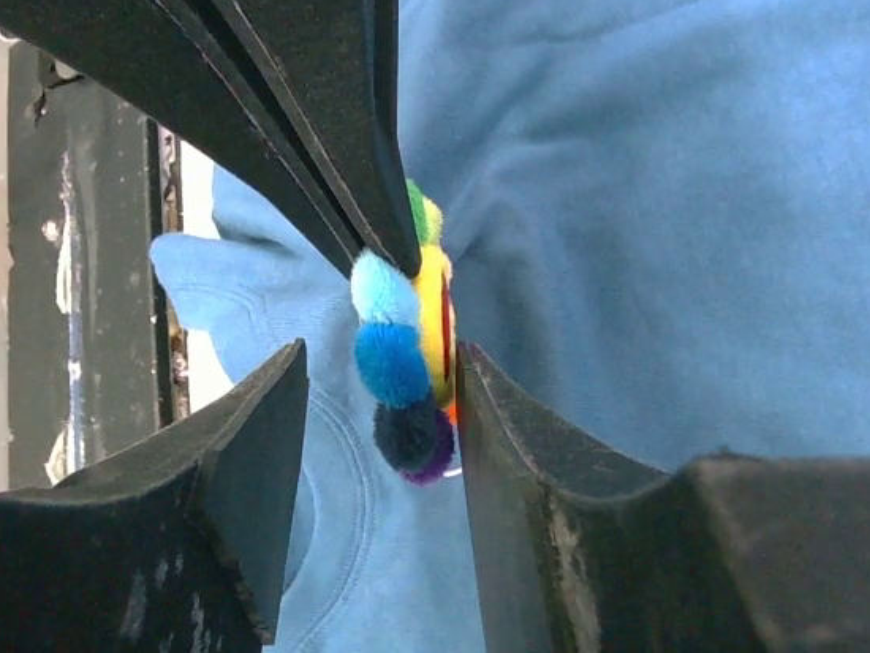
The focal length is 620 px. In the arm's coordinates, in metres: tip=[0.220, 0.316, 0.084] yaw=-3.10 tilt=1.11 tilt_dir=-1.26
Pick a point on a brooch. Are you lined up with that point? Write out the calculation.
Brooch: pixel (396, 362)
Going straight down, the gripper lands at: (485, 364)
Error right in the picture: about 0.019 m, ignoring height (the point only appears left of the landing spot because of the viewpoint)
Error up in the picture: about -0.002 m
Picture right, in the arm's axes = (cos(yaw), sin(yaw)) = (cos(-3.10), sin(-3.10)) = (-0.999, -0.042)
Picture up, in the arm's axes = (-sin(yaw), cos(yaw)) = (0.042, -0.999)
Move = error right * picture right + error up * picture up = 0.019 * (-0.999, -0.042) + (-0.002) * (0.042, -0.999) = (-0.019, 0.001) m
Target = tip + move = (0.220, 0.316) + (-0.019, 0.001) = (0.201, 0.317) m
Distance to move = sqrt((-0.019)^2 + 0.001^2) = 0.019 m
Lined up (within 0.02 m)? 0.019 < 0.02, so yes
